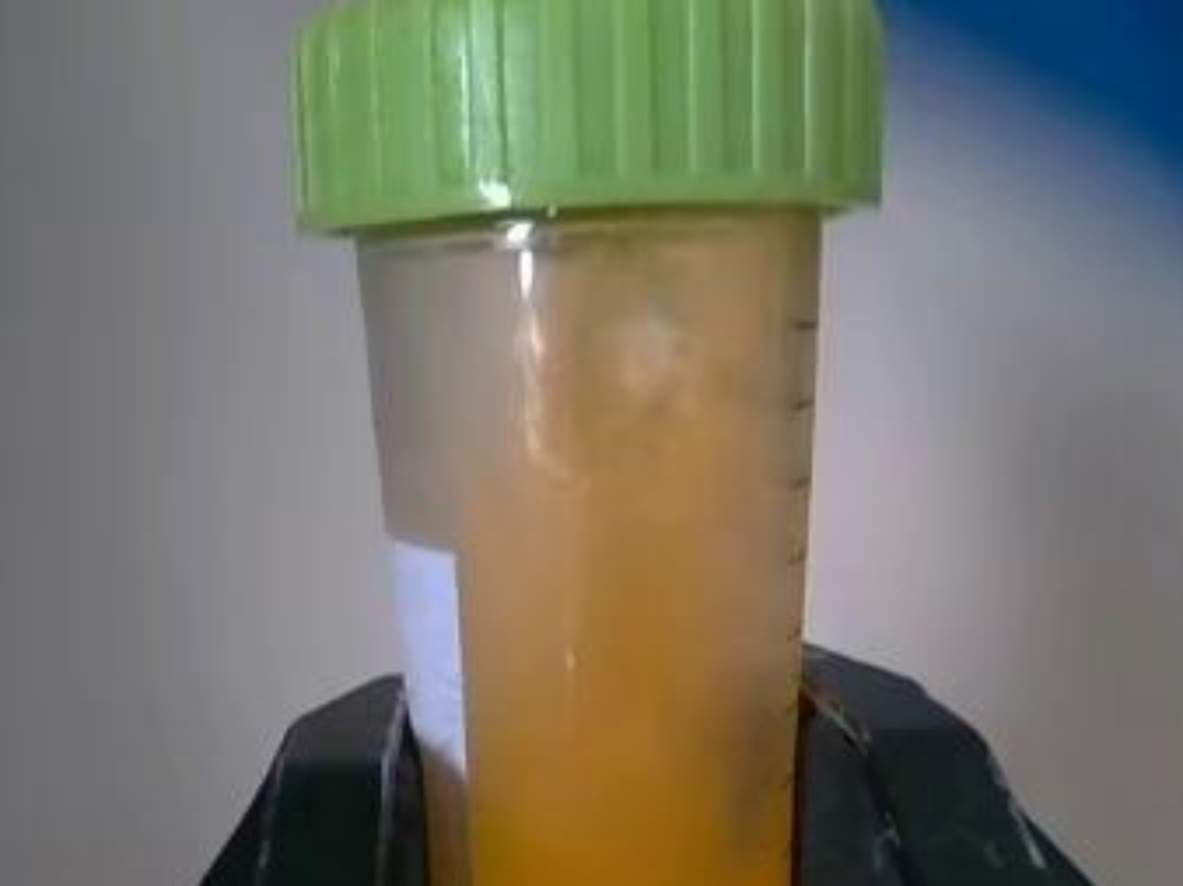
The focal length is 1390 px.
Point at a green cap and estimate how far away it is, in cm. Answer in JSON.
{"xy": [677, 75], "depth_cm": 6.7}
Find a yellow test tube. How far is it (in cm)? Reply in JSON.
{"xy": [586, 159], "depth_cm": 6.8}
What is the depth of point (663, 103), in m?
0.067
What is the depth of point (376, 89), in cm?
7.1
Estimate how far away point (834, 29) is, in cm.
7.1
